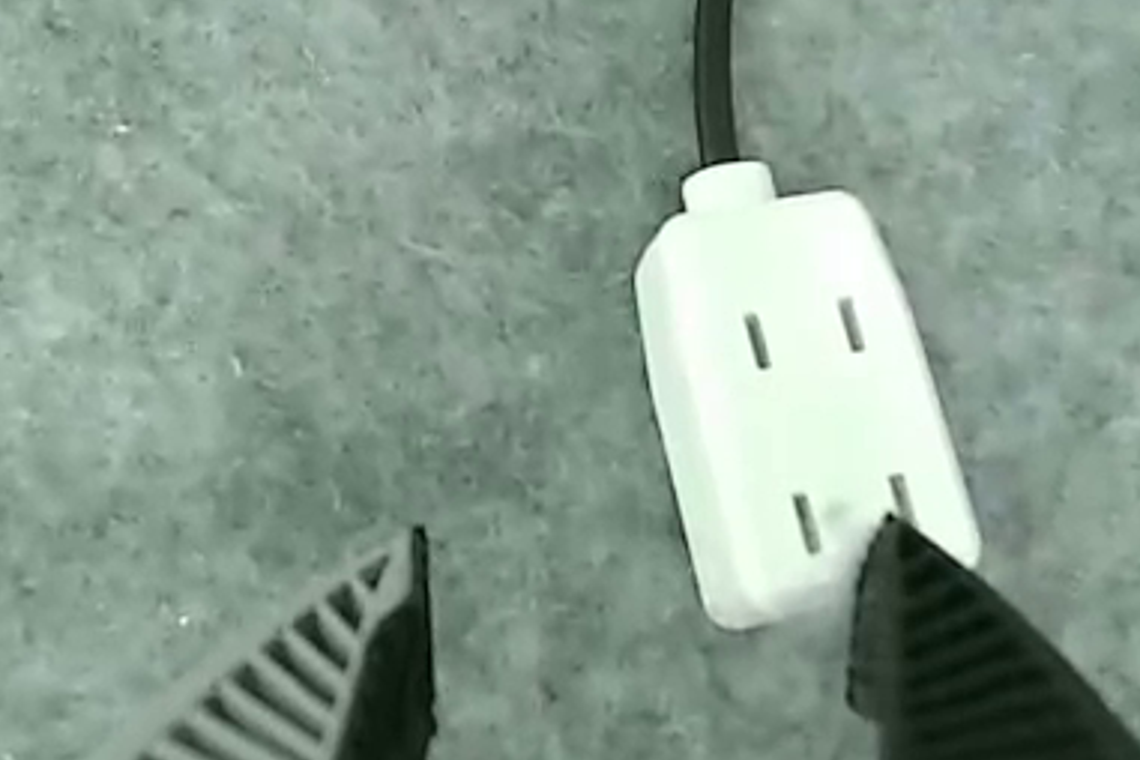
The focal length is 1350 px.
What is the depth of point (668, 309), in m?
0.16
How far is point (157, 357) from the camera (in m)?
0.17
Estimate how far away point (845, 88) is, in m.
0.19
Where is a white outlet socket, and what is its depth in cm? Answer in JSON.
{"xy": [800, 393], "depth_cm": 15.8}
